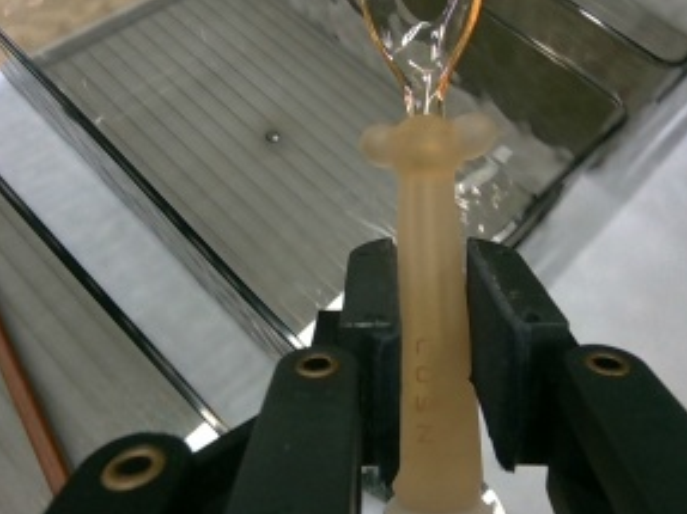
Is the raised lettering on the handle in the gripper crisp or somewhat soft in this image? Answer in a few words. Somewhat soft and low-contrast.
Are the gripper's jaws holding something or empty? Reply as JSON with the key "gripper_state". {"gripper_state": "holding something"}
The spot at (x=17, y=257) or the point at pixel (x=429, y=319), farther from camera? The spot at (x=17, y=257) is deeper.
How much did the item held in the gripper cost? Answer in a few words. Can't tell from the photo.
